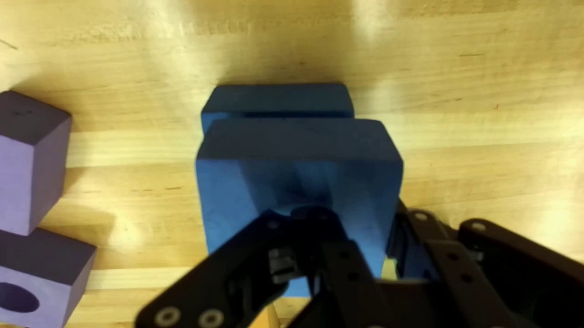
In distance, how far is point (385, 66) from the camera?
0.181 m

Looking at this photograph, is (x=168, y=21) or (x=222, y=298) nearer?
(x=222, y=298)

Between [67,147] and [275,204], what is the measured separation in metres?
0.162

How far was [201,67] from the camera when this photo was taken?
18.3 centimetres

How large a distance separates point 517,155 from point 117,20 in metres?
0.244

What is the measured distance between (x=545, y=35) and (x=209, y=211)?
187 mm

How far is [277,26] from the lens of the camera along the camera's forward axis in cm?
17.0

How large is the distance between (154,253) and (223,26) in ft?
0.620

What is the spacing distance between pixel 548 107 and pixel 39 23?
0.919ft

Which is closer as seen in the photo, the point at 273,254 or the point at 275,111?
the point at 273,254

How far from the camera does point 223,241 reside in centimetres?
14.2

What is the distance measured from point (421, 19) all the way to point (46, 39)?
194 mm

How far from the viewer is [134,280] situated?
0.290 m

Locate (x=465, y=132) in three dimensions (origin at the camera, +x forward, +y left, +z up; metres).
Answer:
(0.203, -0.105, 0.019)

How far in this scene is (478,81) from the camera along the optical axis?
18.5 centimetres

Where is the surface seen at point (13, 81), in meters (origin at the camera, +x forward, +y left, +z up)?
(0.189, 0.157, 0.046)

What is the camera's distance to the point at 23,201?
194mm

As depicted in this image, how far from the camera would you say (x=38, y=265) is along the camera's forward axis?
23.7cm

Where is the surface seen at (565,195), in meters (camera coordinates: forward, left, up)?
(0.228, -0.186, -0.021)

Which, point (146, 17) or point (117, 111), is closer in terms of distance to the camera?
point (146, 17)

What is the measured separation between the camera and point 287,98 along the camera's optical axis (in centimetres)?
16.9

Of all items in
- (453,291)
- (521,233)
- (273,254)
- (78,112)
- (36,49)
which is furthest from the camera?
(521,233)

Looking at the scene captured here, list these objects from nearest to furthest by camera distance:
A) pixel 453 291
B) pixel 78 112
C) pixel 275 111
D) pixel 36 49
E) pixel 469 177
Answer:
pixel 453 291
pixel 275 111
pixel 36 49
pixel 78 112
pixel 469 177
